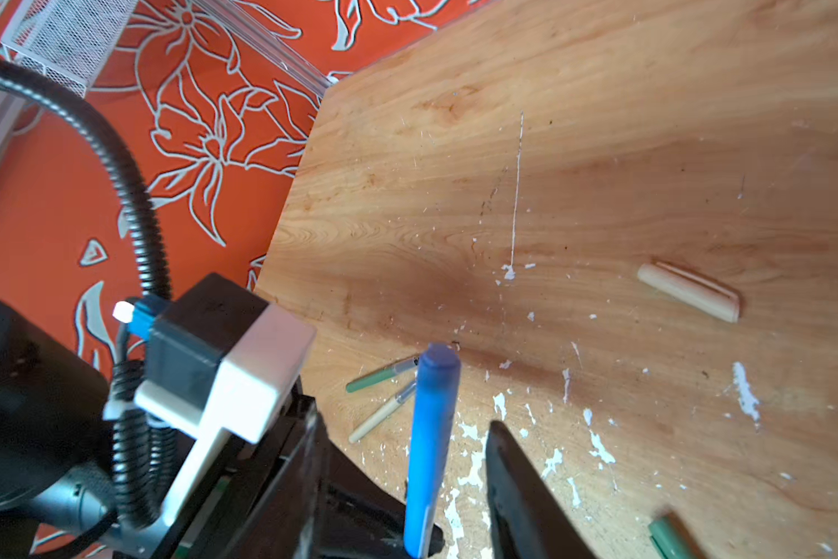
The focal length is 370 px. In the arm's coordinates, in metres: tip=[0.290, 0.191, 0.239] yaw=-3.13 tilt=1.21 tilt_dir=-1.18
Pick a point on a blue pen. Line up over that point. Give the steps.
Blue pen: at (439, 362)
Going straight down, the gripper lands at: (446, 445)
Error right in the picture: about 0.010 m
Error up in the picture: about 0.017 m
Picture right, in the arm's axes = (cos(yaw), sin(yaw)) = (cos(-3.13), sin(-3.13)) = (-1.000, -0.012)
Picture up, in the arm's axes = (-sin(yaw), cos(yaw)) = (0.012, -1.000)
Move = error right * picture right + error up * picture up = 0.010 * (-1.000, -0.012) + 0.017 * (0.012, -1.000) = (-0.010, -0.017) m
Target = tip + move = (0.290, 0.191) + (-0.010, -0.017) = (0.280, 0.174) m
Distance to move = sqrt((-0.010)^2 + (-0.017)^2) = 0.01972 m
Lined up before the move (within 0.02 m)? 0.01972 < 0.02, so yes
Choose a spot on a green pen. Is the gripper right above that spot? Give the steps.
Green pen: at (395, 369)
Going straight down, the gripper lands at: (446, 445)
Error right in the picture: about -0.219 m
Error up in the picture: about 0.092 m
Picture right, in the arm's axes = (cos(yaw), sin(yaw)) = (cos(-3.13), sin(-3.13)) = (-1.000, -0.012)
Picture up, in the arm's axes = (-sin(yaw), cos(yaw)) = (0.012, -1.000)
Move = error right * picture right + error up * picture up = -0.219 * (-1.000, -0.012) + 0.092 * (0.012, -1.000) = (0.220, -0.089) m
Target = tip + move = (0.290, 0.191) + (0.220, -0.089) = (0.510, 0.102) m
Distance to move = sqrt(0.220^2 + (-0.089)^2) = 0.237 m
Lined up (within 0.02 m)? 0.237 >= 0.02, so no
